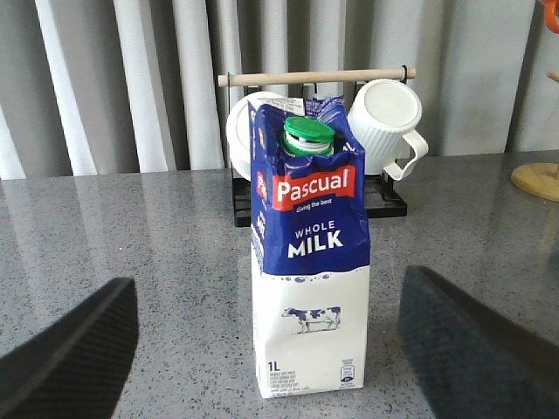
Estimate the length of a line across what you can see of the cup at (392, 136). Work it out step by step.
Actual size ≈ 11.8 cm
Edge pixels: (374, 80), (405, 176)
Apparent size = √((405 − 374)² + (176 − 80)²) = 101 px
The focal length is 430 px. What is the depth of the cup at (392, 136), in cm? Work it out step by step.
Distance = focal length × actual size ÷ apparent size = 430 × 11.8 ÷ 101 = 50.2 cm
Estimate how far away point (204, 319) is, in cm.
38.5
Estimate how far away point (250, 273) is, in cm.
44.8
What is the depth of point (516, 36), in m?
0.67
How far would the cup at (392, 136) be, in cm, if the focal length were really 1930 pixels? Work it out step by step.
Distance = focal length × actual size ÷ apparent size = 1930 × 11.8 ÷ 101 = 225.5 cm
